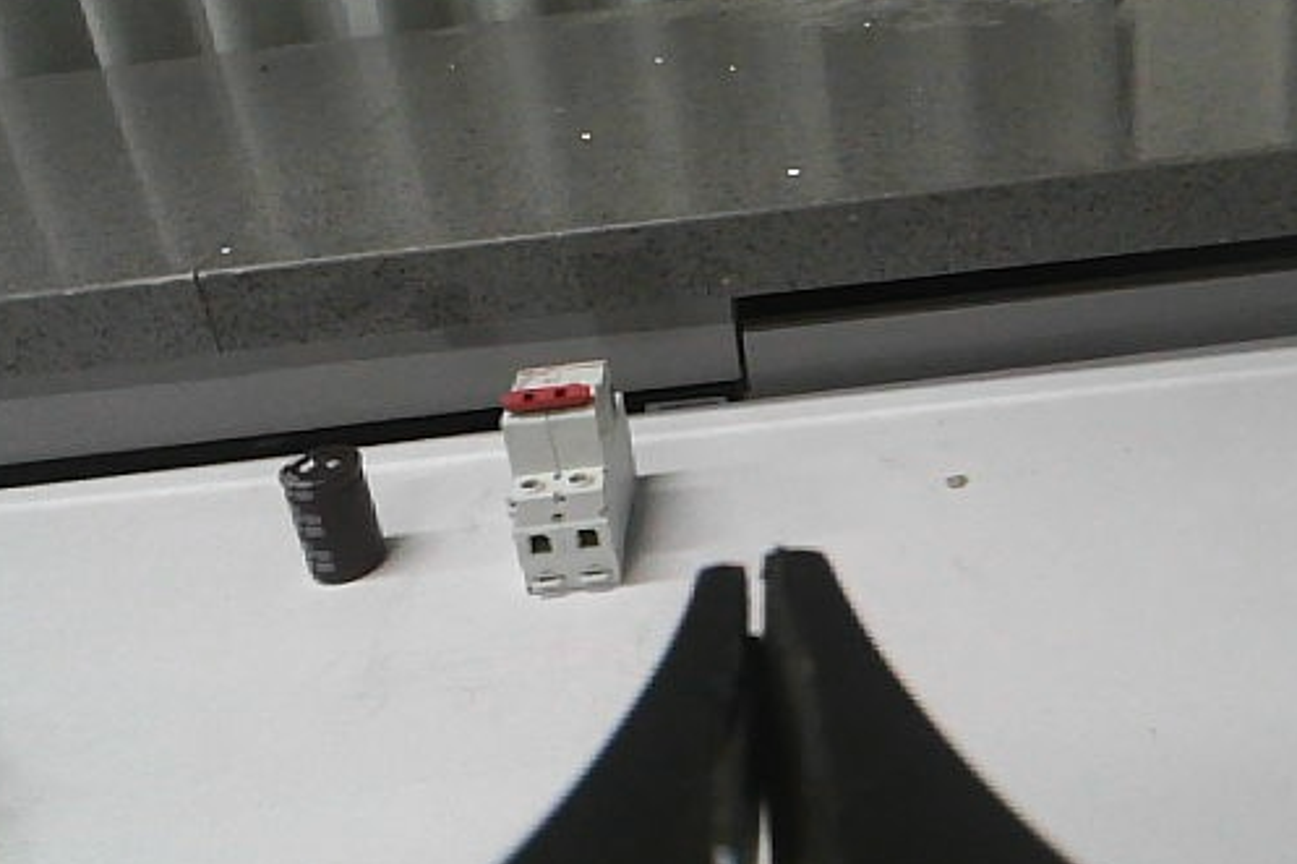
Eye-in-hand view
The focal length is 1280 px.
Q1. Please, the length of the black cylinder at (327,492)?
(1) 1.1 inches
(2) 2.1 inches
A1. (2)

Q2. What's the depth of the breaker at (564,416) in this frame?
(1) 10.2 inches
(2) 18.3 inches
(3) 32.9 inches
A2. (2)

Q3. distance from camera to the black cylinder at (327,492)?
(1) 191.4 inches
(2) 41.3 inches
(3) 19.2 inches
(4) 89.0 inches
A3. (3)

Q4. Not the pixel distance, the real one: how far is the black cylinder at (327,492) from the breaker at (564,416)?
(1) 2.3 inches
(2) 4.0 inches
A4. (2)

